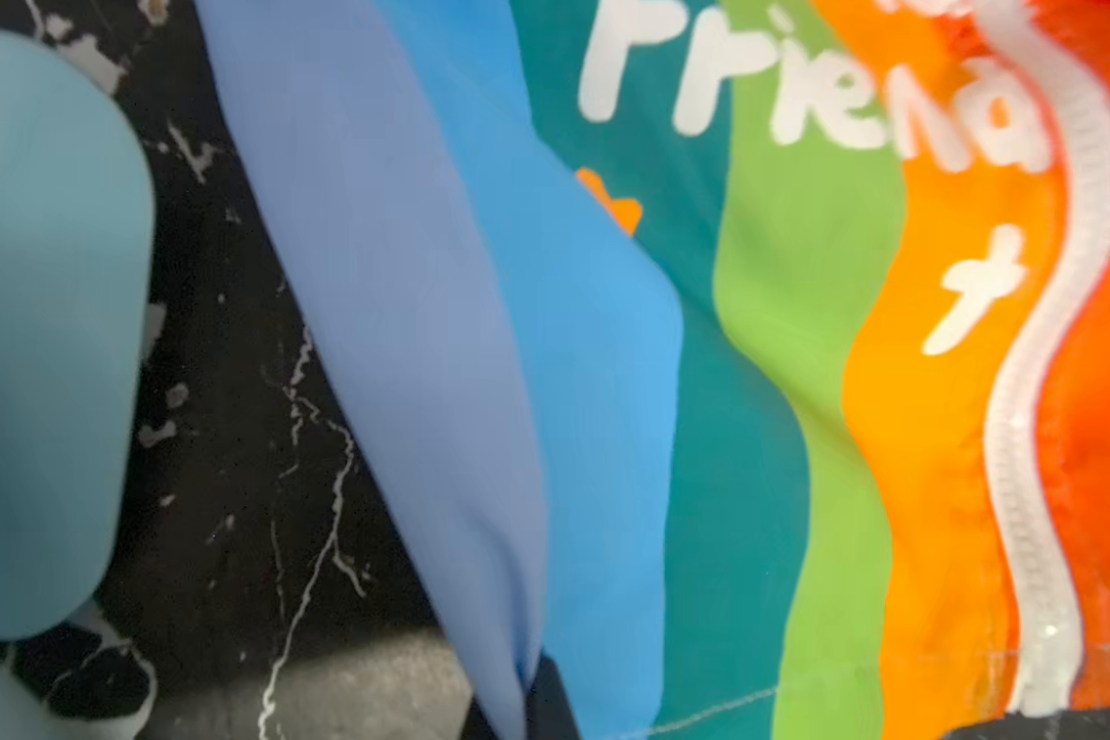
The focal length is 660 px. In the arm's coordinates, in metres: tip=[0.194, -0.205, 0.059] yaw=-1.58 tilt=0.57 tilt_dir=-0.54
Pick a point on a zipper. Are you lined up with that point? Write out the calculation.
Zipper: at (1040, 354)
Spot straight below the gripper: (458, 579)
Offset right in the image ≈ 0.137 m
Offset up in the image ≈ 0.043 m
Image right, in the arm's axes = (cos(yaw), sin(yaw)) = (cos(-1.58), sin(-1.58)) = (-0.009, -1.000)
Image up, in the arm's axes = (-sin(yaw), cos(yaw)) = (1.000, -0.009)
Move = offset right * image right + offset up * image up = 0.137 * (-0.009, -1.000) + 0.043 * (1.000, -0.009) = (0.042, -0.137) m
Target = tip + move = (0.194, -0.205) + (0.042, -0.137) = (0.236, -0.342) m
Length of the move = sqrt(0.042^2 + (-0.137)^2) = 0.143 m
Lined up (within 0.02 m)? 0.143 >= 0.02, so no
